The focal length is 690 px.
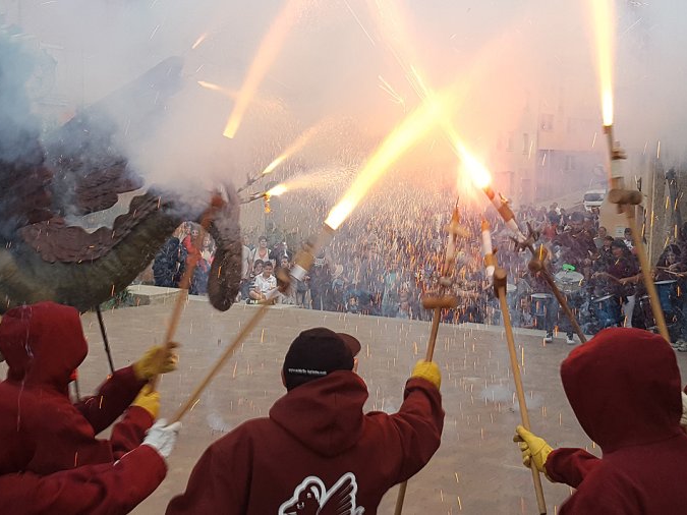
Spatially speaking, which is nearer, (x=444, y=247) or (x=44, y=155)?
(x=44, y=155)

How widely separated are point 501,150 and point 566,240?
56.4 inches

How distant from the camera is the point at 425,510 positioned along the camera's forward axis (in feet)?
11.2

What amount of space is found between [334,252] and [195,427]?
277 inches

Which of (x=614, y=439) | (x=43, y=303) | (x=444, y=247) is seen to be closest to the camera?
(x=614, y=439)

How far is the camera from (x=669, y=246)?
7.90m

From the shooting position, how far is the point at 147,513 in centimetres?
329

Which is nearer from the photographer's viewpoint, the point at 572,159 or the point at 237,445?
the point at 237,445

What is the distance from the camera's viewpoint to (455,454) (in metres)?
4.27

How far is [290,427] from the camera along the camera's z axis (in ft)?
5.26

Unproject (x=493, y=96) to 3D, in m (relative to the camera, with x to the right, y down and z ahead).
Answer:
(1.32, -1.42, 6.04)

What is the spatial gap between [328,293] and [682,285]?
5.17m

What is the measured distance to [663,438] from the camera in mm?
1563

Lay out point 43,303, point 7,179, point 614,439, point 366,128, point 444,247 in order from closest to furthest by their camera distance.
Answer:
1. point 614,439
2. point 43,303
3. point 7,179
4. point 366,128
5. point 444,247

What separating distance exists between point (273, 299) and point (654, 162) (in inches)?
309

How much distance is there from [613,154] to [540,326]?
758cm

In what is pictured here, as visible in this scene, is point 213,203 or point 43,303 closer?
point 43,303

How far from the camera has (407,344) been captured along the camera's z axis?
7948 mm

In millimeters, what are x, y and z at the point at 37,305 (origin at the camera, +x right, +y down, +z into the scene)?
(-846, 134, 1890)

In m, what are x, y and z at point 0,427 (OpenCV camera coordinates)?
(-0.69, 0.34, 1.38)

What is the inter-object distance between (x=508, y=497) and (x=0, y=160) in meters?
3.26

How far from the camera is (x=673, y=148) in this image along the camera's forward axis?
7.23 meters

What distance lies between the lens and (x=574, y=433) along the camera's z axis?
4.74m
